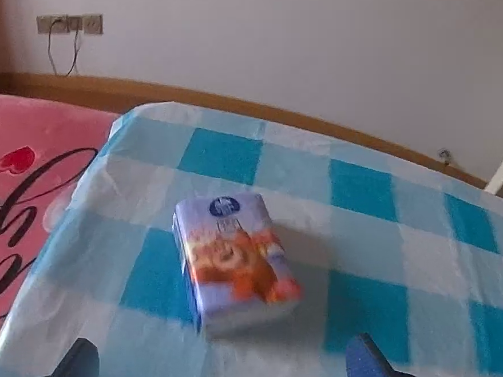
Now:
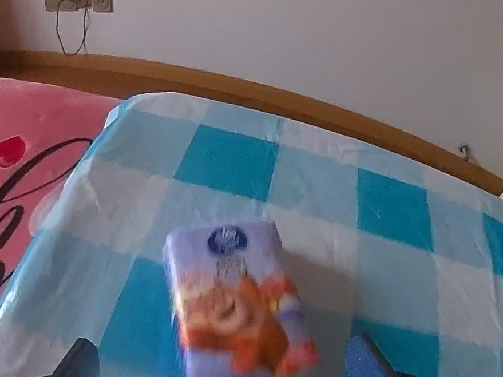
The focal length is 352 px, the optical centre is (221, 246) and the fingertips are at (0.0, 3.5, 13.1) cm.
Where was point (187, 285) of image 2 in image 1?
[194, 238]
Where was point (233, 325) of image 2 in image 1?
[232, 264]
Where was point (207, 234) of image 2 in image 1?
[208, 203]
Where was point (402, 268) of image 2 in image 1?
[370, 234]
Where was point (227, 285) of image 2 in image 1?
[226, 237]
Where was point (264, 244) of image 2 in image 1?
[254, 209]
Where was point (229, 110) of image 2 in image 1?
[220, 115]
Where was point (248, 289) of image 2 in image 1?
[242, 239]
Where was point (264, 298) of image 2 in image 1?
[255, 245]
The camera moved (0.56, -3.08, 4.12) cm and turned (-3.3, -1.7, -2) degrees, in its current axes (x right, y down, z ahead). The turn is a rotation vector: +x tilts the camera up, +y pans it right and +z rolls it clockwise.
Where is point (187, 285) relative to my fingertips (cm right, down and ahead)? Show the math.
In image 1: (194, 238)
Lens distortion: small
With the camera's turn undone = (194, 238) rotated by (3.3, 1.7, 2) degrees = (205, 217)
Shift in y = 217 - 285 = -68 px
Pixels from centre = 217 - 246 = -29 px
Depth = (focal length * move down - pixels from centre * move ahead) / shift = (352 * (-3.08) - (-29) * 4.12) / (-68) = (-1084.16 - (-119.48)) / (-68) = -964.68 / (-68) = 14.2 cm
Right of the camera = (x - centre x) * depth / focal length = (187 - 221) * 14.2 / 352 = -1.4 cm
Down from the camera = (y - centre y) * depth / focal length = (285 - 246) * 14.2 / 352 = 1.6 cm
Offset = (right, down, depth) - fingertips = (-1.4, 1.6, 14.2) - (0.0, 3.5, 13.1) = (-1.4, -1.9, 1.1) cm
Between the fingers? no
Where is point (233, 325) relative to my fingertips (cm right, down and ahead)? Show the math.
In image 1: (232, 264)
Lens distortion: small
With the camera's turn undone = (232, 264) rotated by (3.3, 1.7, 2) degrees = (242, 244)
Shift in y = 244 - 325 = -81 px
Pixels from centre = 244 - 246 = -2 px
Depth = (focal length * move down - pixels from centre * move ahead) / shift = (352 * (-3.08) - (-2) * 4.12) / (-81) = (-1084.16 - (-8.24)) / (-81) = -1075.92 / (-81) = 13.3 cm
Right of the camera = (x - centre x) * depth / focal length = (233 - 221) * 13.3 / 352 = 0.5 cm
Down from the camera = (y - centre y) * depth / focal length = (325 - 246) * 13.3 / 352 = 3.0 cm
Offset = (right, down, depth) - fingertips = (0.5, 3.0, 13.3) - (0.0, 3.5, 13.1) = (0.5, -0.5, 0.2) cm
Between the fingers? yes
